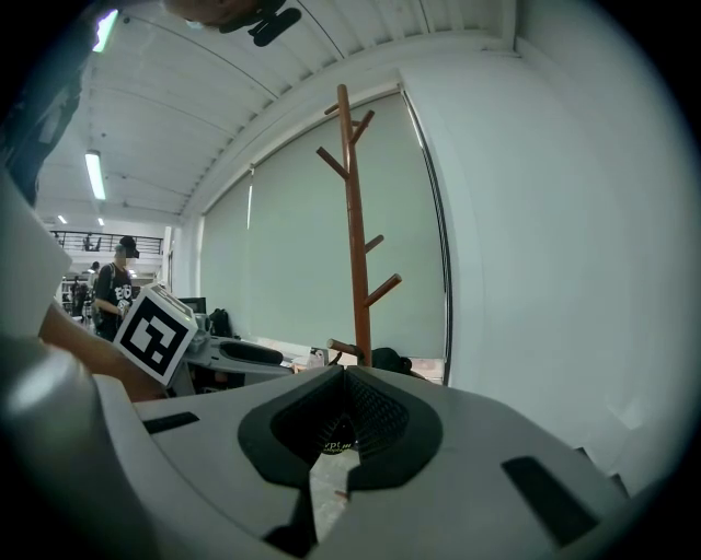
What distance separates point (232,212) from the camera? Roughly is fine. 1.8 meters
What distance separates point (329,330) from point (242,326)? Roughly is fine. 1.3 meters
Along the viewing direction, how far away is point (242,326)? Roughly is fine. 1.7 meters
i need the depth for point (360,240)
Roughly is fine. 0.3 meters
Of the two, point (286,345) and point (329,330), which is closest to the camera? Point (329,330)
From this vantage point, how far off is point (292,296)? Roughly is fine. 1.3 meters
